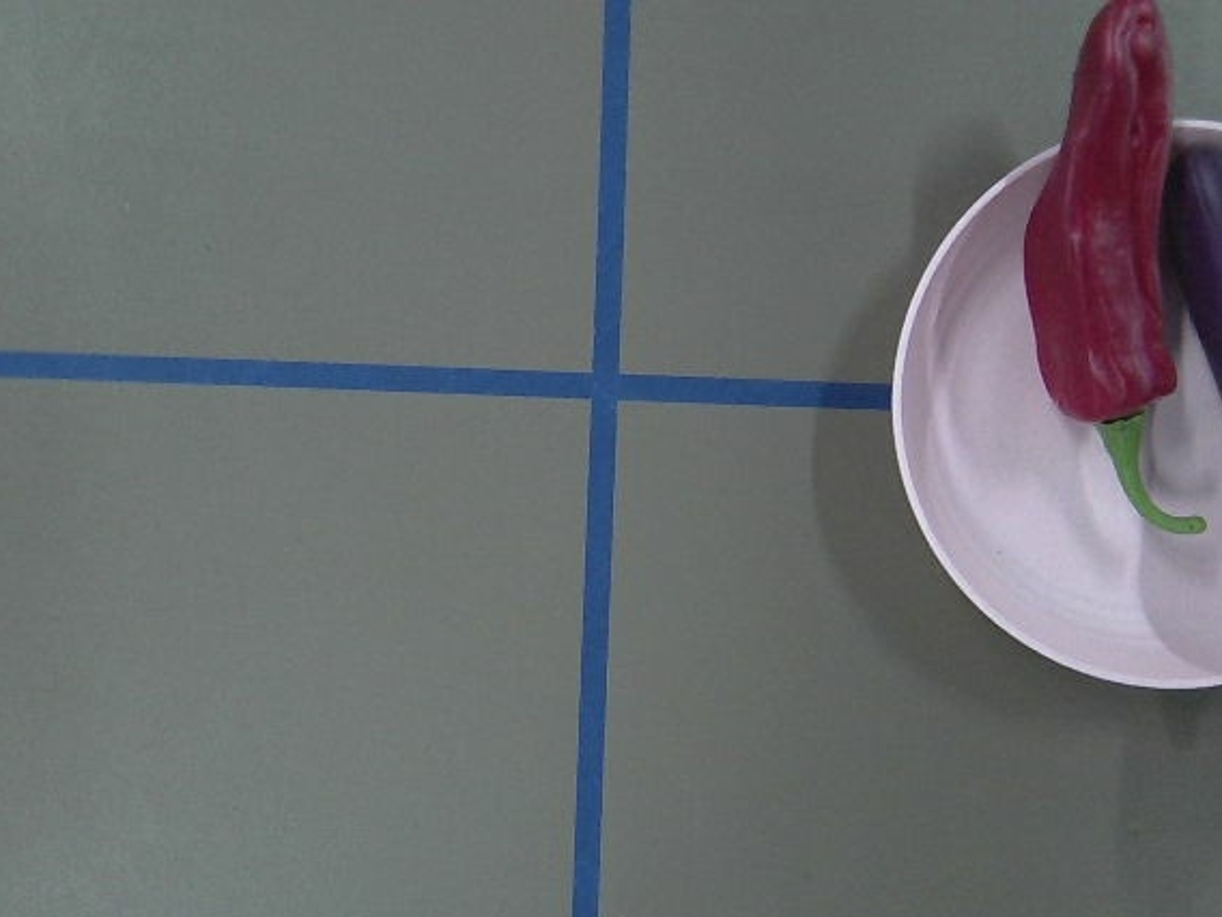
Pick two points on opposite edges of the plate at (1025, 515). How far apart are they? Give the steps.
Physical size ≈ 17.9 cm
Edges: (981, 199), (1143, 685)
Apparent size = √((1143 − 981)² + (685 − 199)²) = 512 px
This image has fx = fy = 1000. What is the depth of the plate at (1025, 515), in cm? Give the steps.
Depth = focal length × physical size / apparent size = 1000 × 17.9 / 512 = 35.0 cm
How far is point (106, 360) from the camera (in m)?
0.38
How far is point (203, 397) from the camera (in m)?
0.38
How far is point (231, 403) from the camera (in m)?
0.38
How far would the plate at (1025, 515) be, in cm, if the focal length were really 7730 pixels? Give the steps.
Depth = focal length × physical size / apparent size = 7730 × 17.9 / 512 = 270.2 cm
